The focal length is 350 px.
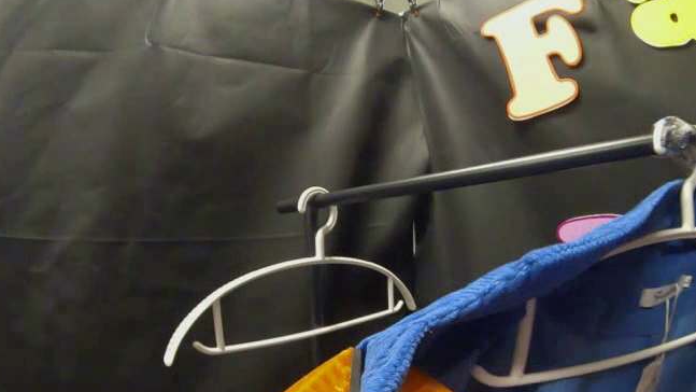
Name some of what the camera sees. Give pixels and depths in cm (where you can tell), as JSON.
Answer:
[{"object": "blue garment", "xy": [625, 335]}, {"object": "black rail", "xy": [541, 165], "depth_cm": 22.8}]

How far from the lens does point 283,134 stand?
635 millimetres

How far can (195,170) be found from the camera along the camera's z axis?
516 millimetres

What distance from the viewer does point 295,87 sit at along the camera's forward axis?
0.687 meters

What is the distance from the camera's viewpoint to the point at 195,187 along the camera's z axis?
1.669 ft

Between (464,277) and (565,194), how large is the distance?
298 millimetres

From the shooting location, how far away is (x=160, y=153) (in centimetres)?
48.8

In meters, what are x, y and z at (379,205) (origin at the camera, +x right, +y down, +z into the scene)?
(0.066, 0.022, 0.730)

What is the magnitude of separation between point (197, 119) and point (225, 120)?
5.3 cm

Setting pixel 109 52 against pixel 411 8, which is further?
pixel 411 8

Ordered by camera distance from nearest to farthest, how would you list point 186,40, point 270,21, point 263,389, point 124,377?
1. point 124,377
2. point 263,389
3. point 186,40
4. point 270,21

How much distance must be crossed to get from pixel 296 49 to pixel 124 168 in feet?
1.600

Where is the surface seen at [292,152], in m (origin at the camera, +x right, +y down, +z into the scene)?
(-0.106, -0.092, 0.634)

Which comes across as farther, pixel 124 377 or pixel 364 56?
pixel 364 56

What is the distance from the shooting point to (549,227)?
57.9cm

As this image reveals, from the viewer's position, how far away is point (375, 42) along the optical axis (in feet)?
2.939

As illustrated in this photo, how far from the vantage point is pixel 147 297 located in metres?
0.416

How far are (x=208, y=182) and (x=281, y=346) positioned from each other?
0.323 meters
